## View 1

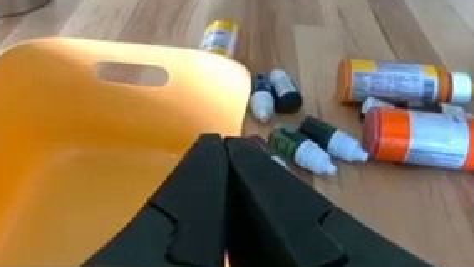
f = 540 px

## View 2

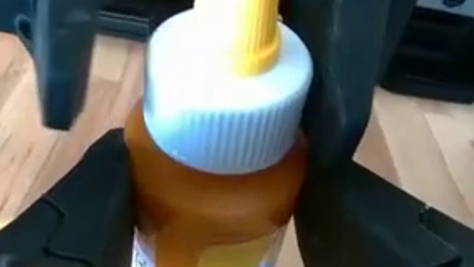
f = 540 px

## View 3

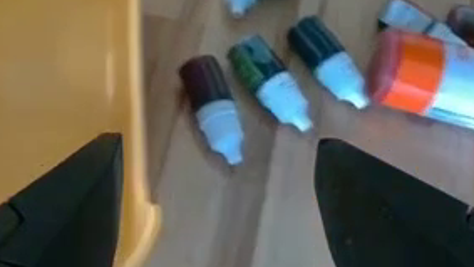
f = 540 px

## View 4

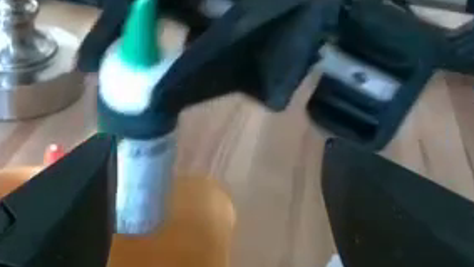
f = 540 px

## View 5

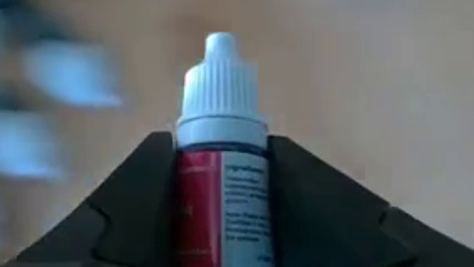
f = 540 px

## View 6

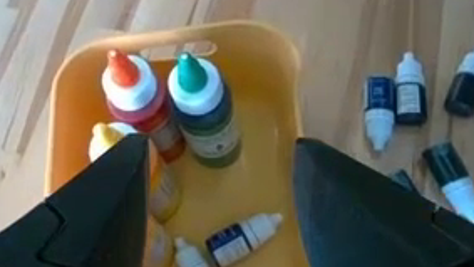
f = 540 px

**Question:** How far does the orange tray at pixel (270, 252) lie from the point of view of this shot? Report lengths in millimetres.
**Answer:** Approximately 344 millimeters

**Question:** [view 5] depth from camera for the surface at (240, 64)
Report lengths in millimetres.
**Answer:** Approximately 103 millimeters

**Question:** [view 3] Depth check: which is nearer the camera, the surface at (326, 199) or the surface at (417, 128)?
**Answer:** The surface at (326, 199)

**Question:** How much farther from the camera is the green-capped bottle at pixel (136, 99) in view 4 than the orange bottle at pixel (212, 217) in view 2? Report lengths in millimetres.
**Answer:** 97 millimeters

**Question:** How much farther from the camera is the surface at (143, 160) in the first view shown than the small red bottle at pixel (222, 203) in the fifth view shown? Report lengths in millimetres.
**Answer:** 265 millimeters

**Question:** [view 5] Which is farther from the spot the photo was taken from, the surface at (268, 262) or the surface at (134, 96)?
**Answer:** The surface at (134, 96)

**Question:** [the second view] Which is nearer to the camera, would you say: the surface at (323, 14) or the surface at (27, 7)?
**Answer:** The surface at (323, 14)

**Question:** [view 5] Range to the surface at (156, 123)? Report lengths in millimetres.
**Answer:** Approximately 186 millimeters

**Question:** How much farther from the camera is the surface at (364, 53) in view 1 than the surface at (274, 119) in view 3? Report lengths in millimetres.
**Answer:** 263 millimeters

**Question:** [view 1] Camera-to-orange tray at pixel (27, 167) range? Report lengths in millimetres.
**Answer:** Approximately 331 millimeters

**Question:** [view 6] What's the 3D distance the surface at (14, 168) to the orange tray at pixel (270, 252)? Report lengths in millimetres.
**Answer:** Approximately 190 millimeters

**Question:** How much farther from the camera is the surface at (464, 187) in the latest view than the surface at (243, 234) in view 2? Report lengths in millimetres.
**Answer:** 242 millimeters

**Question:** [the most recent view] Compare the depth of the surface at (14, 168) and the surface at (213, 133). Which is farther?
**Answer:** The surface at (14, 168)

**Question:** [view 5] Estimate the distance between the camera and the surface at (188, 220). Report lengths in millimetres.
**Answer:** Approximately 89 millimeters

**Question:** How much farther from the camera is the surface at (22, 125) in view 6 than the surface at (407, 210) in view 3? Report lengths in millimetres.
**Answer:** 315 millimeters

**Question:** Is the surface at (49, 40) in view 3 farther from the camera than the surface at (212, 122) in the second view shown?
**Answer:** Yes

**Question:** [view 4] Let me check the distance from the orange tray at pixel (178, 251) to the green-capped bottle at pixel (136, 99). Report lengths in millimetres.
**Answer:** Approximately 163 millimeters

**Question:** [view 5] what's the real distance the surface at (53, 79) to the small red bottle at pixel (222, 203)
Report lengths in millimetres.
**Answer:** Approximately 123 millimeters

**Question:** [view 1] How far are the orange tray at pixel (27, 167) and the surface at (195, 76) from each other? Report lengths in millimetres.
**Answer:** Approximately 119 millimeters

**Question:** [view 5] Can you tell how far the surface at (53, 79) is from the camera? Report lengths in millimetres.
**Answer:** Approximately 190 millimeters

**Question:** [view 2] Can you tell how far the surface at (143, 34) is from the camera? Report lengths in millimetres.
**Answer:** Approximately 606 millimeters

